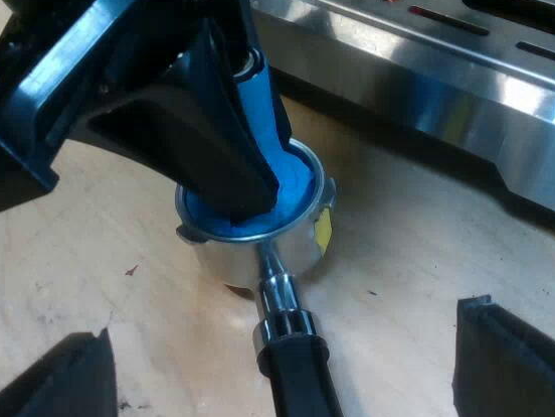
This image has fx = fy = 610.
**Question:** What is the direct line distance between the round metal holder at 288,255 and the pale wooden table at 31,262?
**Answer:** Straight line: 123 millimetres.

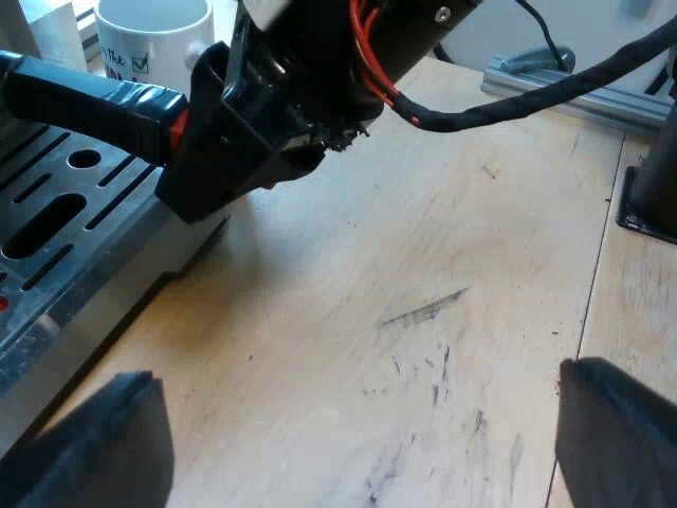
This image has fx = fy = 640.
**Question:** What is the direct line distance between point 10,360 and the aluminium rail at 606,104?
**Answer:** Straight line: 502 millimetres.

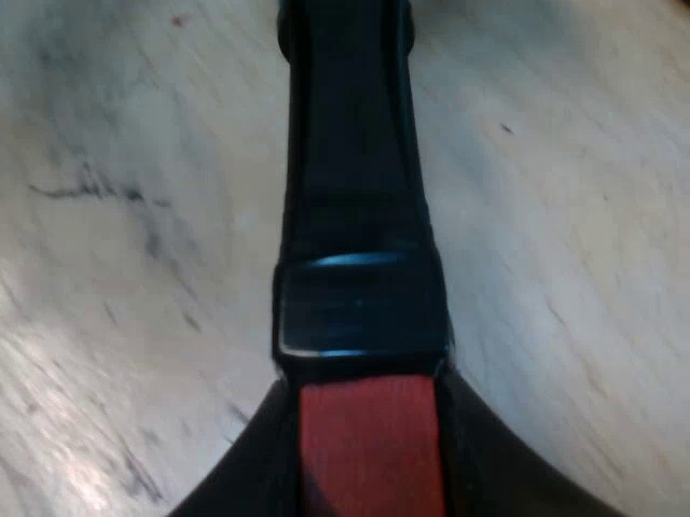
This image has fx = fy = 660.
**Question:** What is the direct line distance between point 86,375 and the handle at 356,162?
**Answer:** Straight line: 99 millimetres.

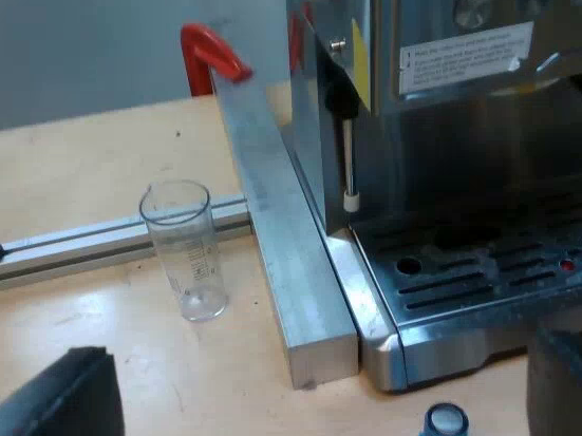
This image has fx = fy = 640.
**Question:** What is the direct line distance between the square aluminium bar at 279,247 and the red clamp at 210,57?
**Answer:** Straight line: 327 millimetres.

